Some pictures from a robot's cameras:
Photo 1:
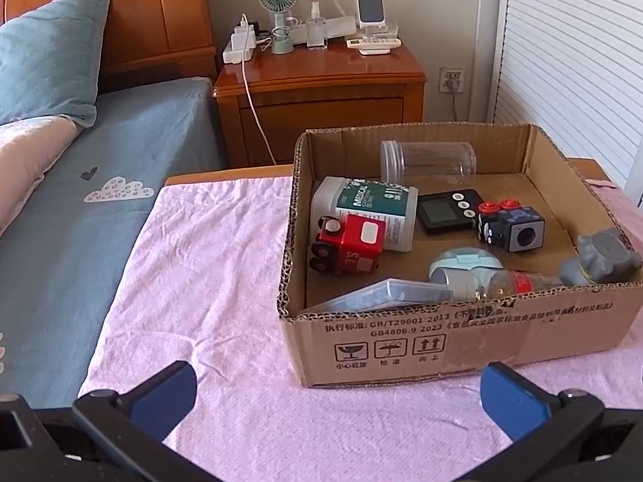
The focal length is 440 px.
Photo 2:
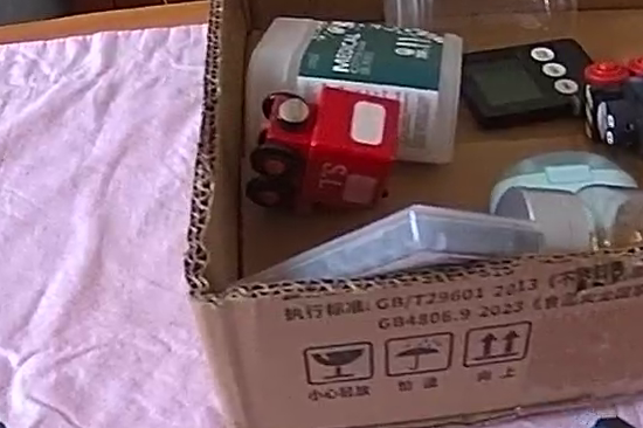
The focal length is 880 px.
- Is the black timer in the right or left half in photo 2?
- right
